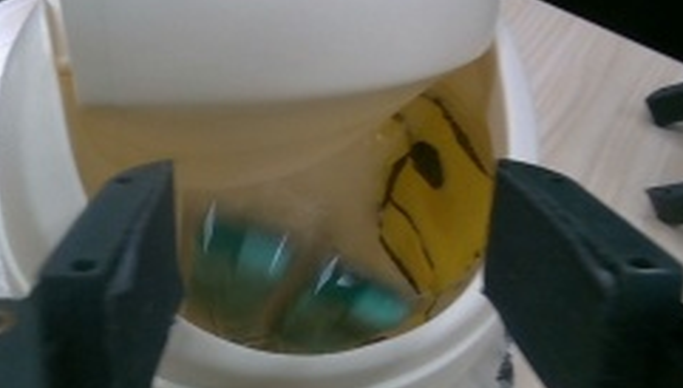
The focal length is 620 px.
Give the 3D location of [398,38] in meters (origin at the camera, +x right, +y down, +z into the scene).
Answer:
(0.011, -0.030, 0.119)

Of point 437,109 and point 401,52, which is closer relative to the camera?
point 401,52

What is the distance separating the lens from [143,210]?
0.269 feet

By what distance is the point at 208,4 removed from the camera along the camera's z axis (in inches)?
4.01

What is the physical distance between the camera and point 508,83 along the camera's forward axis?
0.493ft

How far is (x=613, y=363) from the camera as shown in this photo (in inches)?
2.92

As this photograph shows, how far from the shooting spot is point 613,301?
7.2 centimetres

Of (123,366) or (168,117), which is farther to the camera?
(168,117)

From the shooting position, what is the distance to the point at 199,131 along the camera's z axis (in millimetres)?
122

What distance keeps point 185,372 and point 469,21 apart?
0.287 ft

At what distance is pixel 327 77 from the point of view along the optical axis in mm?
116

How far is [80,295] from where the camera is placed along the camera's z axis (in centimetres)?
6.6

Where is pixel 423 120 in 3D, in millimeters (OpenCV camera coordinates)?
(26, -24, 205)

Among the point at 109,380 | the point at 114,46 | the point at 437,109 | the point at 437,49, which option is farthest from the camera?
the point at 437,109

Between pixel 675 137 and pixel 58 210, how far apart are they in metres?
0.408

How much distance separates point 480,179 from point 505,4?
0.340 m

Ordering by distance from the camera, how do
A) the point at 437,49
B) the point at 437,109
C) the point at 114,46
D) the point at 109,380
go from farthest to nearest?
the point at 437,109 → the point at 437,49 → the point at 114,46 → the point at 109,380

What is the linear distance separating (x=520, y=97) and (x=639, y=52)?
367 millimetres

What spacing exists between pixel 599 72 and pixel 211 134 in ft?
1.262

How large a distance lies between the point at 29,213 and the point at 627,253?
3.53 inches

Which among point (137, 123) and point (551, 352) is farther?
point (137, 123)

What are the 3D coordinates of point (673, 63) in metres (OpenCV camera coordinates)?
(0.236, -0.094, 0.463)

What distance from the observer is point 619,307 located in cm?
7.2
